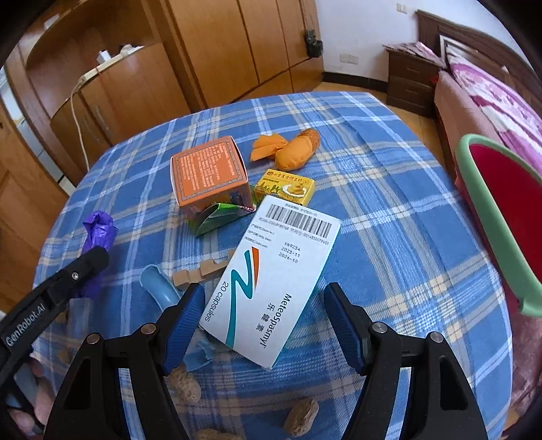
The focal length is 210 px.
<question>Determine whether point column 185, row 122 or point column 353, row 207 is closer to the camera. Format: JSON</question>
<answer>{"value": "point column 353, row 207"}</answer>
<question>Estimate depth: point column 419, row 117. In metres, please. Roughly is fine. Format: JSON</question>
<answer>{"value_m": 1.14}</answer>
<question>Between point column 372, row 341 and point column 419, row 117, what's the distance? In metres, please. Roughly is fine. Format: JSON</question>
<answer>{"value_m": 1.85}</answer>
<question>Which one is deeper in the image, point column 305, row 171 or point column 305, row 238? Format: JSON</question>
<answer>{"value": "point column 305, row 171"}</answer>
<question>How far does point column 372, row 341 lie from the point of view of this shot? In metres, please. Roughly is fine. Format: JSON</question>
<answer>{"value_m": 0.07}</answer>
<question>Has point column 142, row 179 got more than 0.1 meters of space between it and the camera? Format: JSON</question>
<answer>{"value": true}</answer>
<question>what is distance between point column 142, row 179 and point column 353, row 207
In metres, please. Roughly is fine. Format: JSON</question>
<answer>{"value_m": 0.25}</answer>
